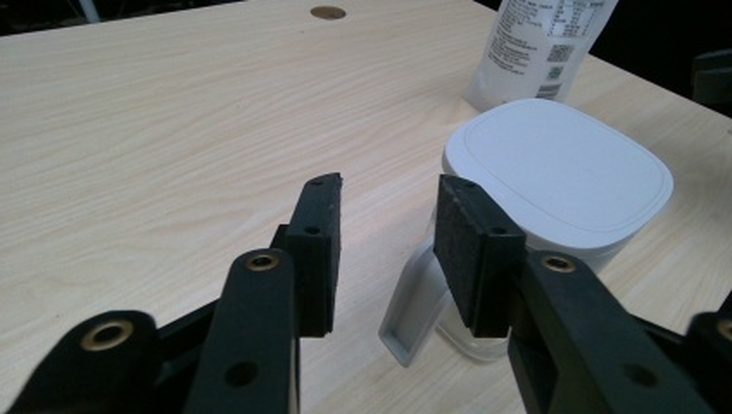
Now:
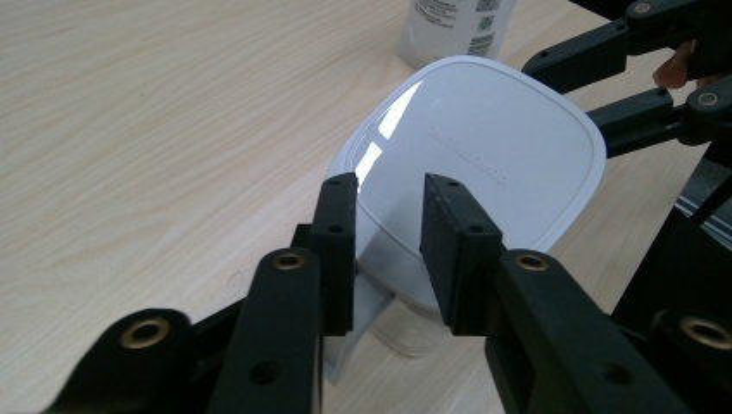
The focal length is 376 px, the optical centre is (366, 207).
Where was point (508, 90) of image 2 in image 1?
moved
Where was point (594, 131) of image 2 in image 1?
moved
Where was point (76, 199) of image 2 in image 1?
[175, 181]
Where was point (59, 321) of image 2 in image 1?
[148, 279]
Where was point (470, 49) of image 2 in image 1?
[538, 95]
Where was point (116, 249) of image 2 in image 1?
[204, 226]
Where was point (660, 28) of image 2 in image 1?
moved
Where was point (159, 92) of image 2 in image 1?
[253, 106]
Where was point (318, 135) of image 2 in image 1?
[391, 155]
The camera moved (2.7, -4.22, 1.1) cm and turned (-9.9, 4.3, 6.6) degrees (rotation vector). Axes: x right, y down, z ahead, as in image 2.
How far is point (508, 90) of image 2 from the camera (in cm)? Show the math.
Same point in image 1: it moved, so can't triangulate
Estimated depth ≈ 14.4 cm
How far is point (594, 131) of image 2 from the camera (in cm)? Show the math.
Same point in image 1: it moved, so can't triangulate
Estimated depth ≈ 13.0 cm
